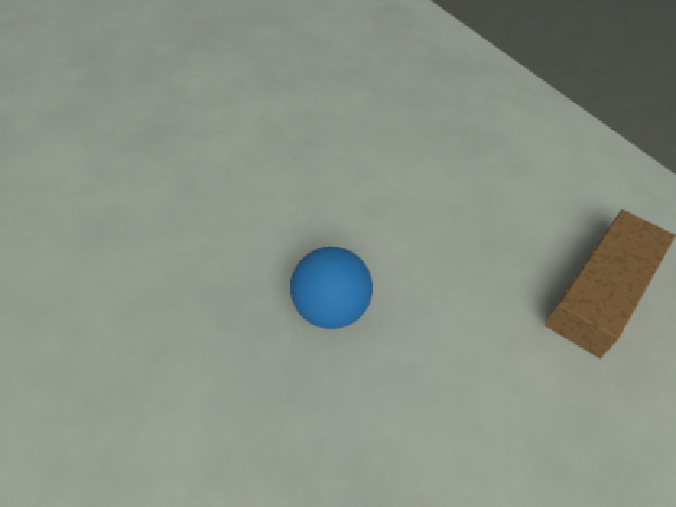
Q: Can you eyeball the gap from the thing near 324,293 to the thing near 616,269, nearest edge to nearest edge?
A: About 95 millimeters.
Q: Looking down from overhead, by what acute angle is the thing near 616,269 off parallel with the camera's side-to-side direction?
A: About 52 deg.
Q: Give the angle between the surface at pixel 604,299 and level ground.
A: About 0 deg.
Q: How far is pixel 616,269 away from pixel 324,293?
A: About 161 millimeters.
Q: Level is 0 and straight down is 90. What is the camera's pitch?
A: About 50 deg.
